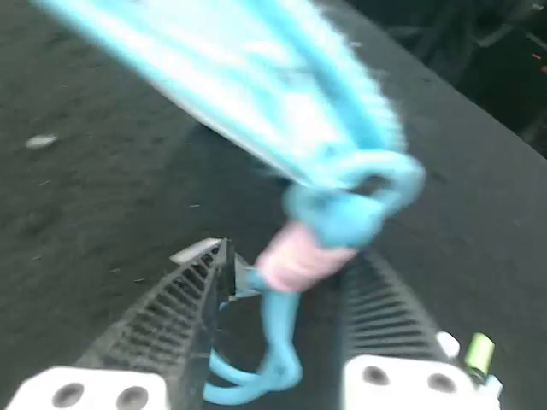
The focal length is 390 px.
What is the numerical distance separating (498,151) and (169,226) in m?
0.304

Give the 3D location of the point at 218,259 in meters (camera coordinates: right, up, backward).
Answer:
(-0.016, -0.018, -0.121)

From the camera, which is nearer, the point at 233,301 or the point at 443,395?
the point at 443,395

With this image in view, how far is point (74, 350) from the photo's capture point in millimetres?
186

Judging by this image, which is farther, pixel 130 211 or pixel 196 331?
pixel 130 211

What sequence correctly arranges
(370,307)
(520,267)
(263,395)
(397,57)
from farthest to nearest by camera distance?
(397,57) → (520,267) → (263,395) → (370,307)

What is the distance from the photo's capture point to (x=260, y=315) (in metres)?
0.219

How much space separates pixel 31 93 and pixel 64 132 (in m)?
0.041

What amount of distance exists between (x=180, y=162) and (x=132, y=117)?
0.050 meters

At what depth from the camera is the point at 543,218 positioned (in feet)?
1.062

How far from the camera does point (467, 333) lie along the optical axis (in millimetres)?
247

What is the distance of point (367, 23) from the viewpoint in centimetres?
42.3

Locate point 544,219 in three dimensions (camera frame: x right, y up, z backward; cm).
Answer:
(23.0, -1.6, -32.3)

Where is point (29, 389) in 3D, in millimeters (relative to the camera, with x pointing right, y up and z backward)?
(-44, -35, -71)

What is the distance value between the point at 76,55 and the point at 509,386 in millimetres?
369

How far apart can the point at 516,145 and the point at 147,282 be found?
13.93 inches

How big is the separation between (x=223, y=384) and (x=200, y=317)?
11.4 cm

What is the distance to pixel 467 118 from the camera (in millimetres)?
375

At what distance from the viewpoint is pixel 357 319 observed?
96 mm

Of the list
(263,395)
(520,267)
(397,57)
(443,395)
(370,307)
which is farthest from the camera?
(397,57)

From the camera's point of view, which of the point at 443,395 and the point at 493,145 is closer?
the point at 443,395

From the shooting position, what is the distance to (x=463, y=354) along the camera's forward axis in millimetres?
238

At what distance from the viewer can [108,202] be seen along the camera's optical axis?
0.759 feet
